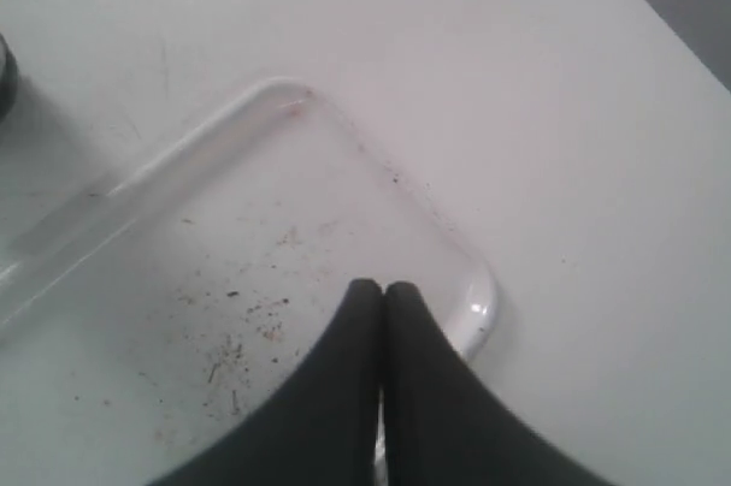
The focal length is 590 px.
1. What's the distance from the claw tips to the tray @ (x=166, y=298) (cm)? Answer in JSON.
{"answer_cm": 20.8}
